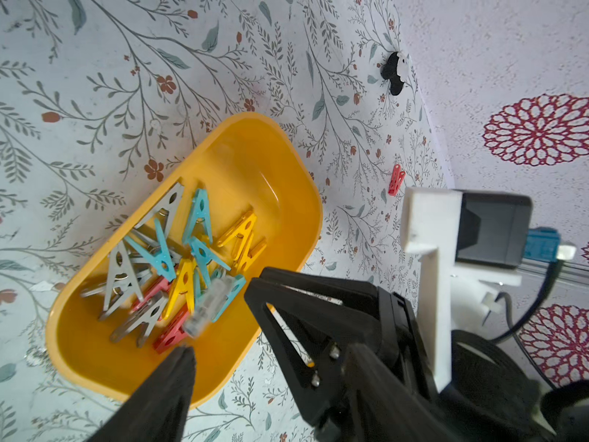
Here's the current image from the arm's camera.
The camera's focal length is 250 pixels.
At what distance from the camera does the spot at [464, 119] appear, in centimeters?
57.1cm
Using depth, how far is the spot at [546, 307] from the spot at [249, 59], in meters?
0.973m
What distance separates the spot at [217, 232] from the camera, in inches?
10.7in
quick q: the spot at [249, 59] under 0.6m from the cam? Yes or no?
yes
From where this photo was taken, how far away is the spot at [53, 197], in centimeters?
17.8cm
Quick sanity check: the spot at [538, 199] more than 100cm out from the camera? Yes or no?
no
